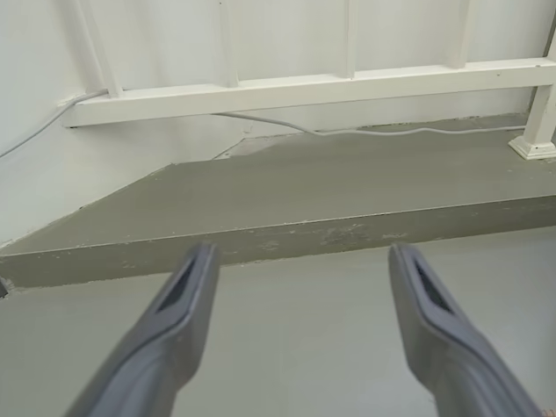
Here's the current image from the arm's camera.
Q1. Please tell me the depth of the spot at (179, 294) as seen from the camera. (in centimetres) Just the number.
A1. 9.0

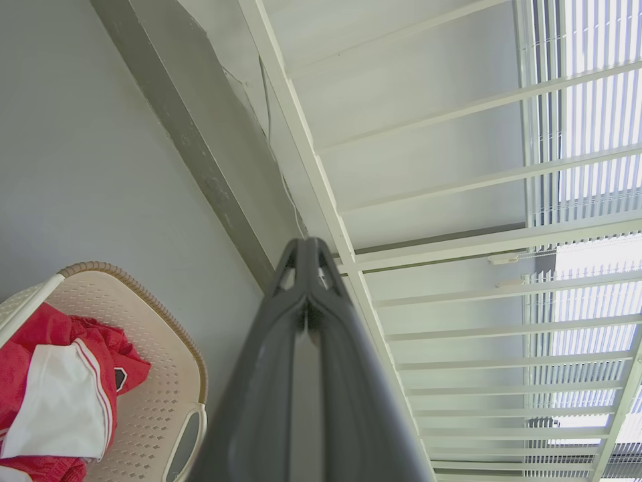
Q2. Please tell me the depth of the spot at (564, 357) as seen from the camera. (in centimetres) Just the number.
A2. 112.0

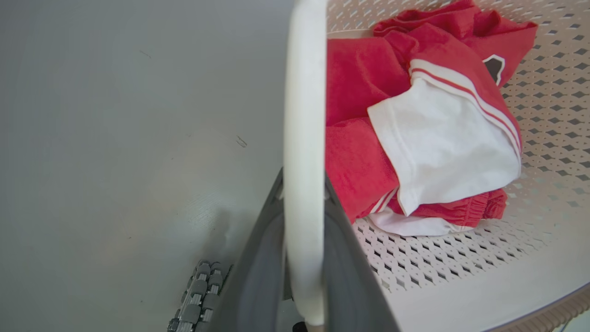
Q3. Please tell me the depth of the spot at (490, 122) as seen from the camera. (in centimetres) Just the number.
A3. 15.9

